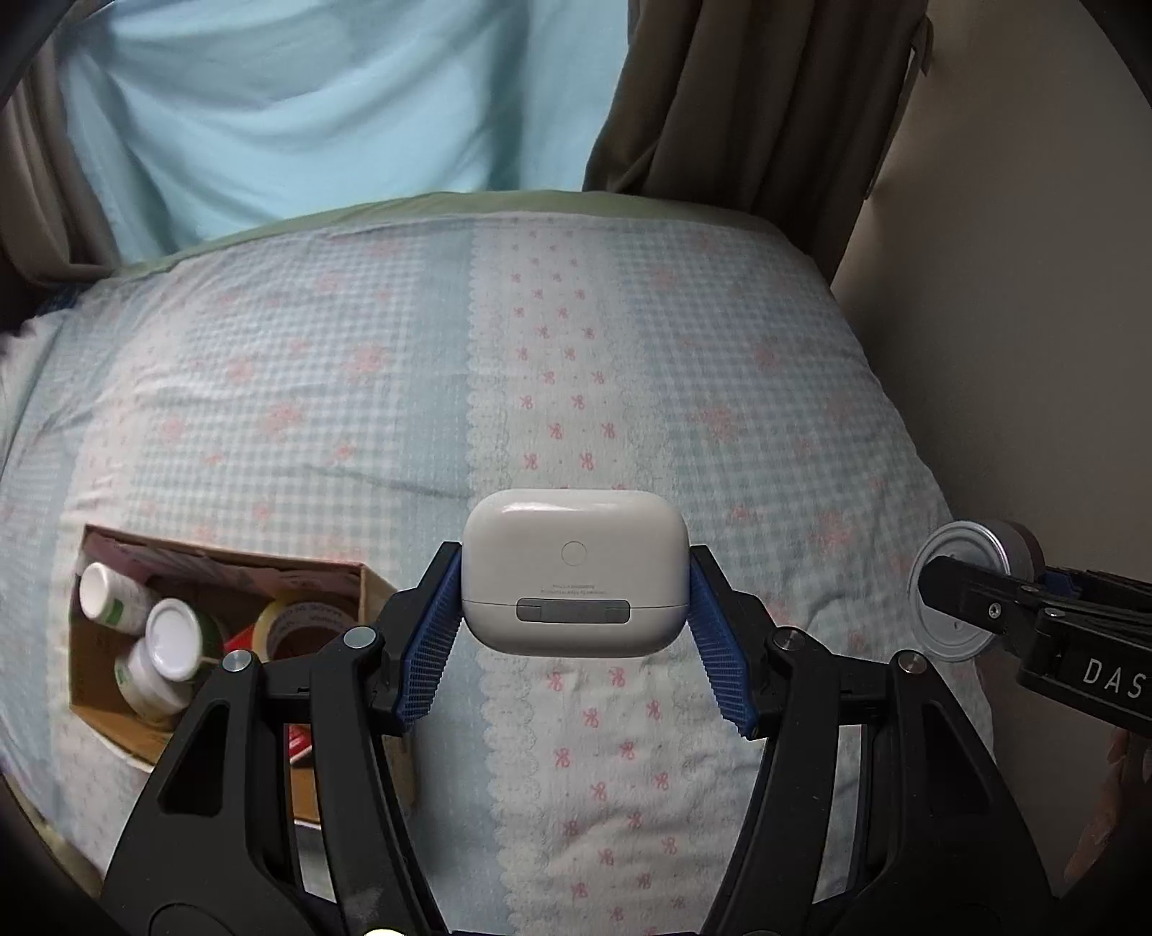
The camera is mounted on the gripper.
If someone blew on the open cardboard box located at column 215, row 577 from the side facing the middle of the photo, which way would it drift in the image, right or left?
Left.

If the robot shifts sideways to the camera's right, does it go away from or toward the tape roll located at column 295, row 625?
Away from.

